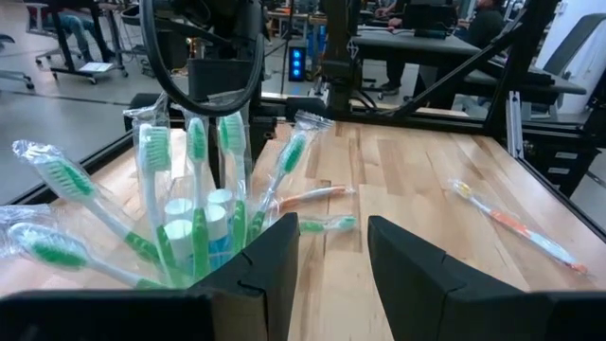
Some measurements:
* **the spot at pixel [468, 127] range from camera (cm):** 62.5
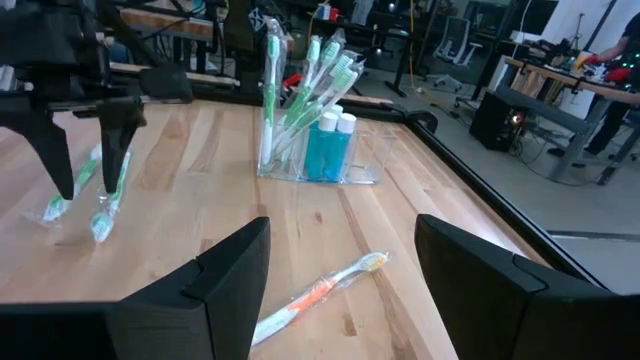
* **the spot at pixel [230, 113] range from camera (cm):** 62.0
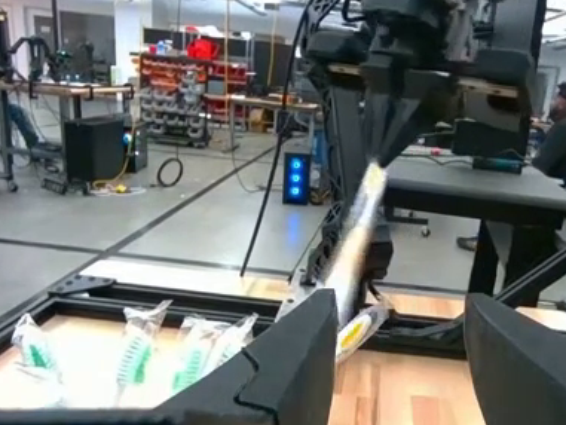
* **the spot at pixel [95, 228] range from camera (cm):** 320.8
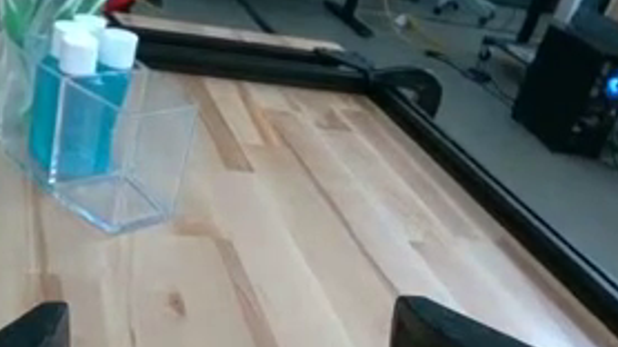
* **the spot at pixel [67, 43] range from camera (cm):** 41.1
